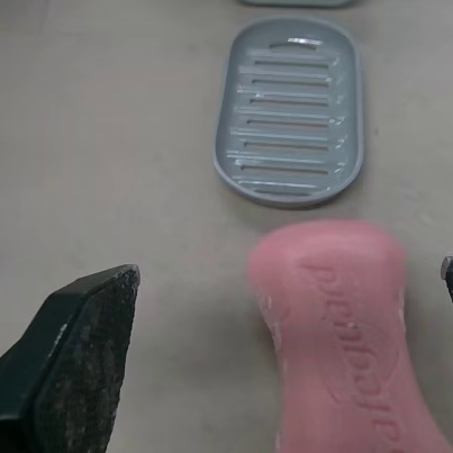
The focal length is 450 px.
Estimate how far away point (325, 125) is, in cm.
18.1
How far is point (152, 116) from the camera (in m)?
0.184
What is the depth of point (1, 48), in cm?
20.6
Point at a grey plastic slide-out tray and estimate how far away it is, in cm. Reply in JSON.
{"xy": [289, 137], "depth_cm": 17.9}
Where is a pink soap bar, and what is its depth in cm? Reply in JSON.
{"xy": [361, 440], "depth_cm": 10.3}
